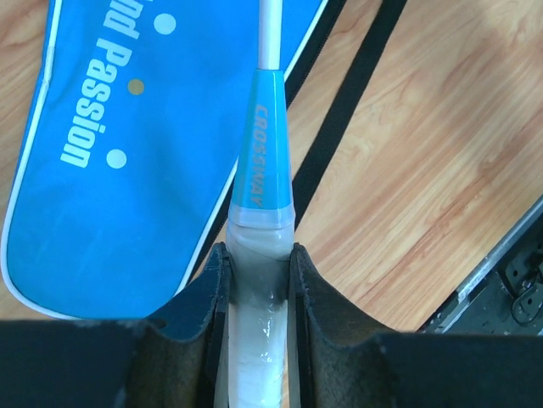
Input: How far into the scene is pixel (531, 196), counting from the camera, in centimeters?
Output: 37.0
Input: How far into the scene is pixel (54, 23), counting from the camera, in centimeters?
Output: 19.4
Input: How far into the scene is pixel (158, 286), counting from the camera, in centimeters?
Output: 20.8
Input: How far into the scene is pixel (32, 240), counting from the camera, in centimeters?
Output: 19.4
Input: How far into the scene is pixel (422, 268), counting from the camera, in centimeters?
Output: 32.7
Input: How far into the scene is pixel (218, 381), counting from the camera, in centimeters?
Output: 8.5
